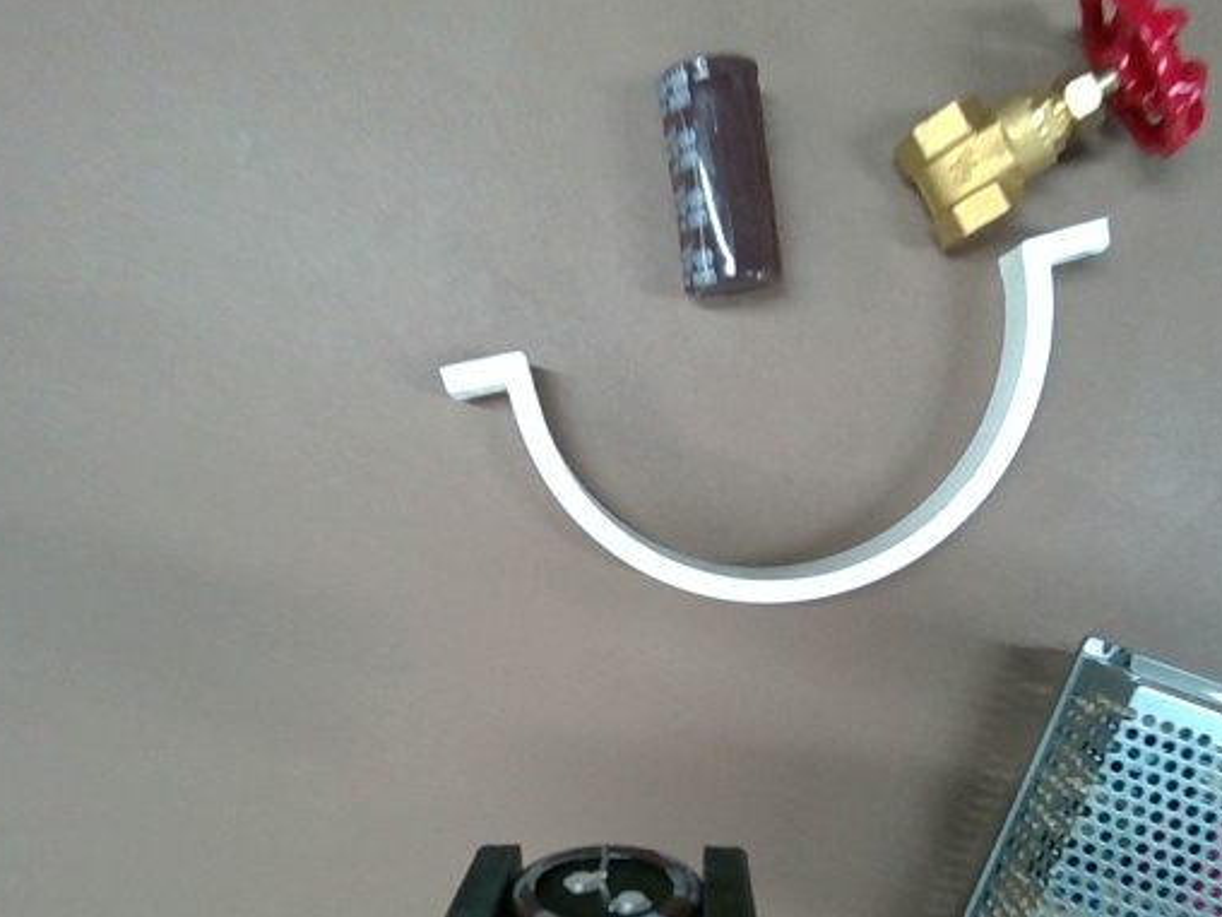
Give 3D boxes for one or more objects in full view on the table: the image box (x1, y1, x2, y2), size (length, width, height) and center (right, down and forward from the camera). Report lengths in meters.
- brass valve: [895, 70, 1119, 250]; [0.056, 0.034, 0.029]; [0.113, -0.091, 0.277] m
- white curved bracket: [440, 219, 1109, 604]; [0.193, 0.090, 0.025]; [0.056, -0.004, 0.287] m

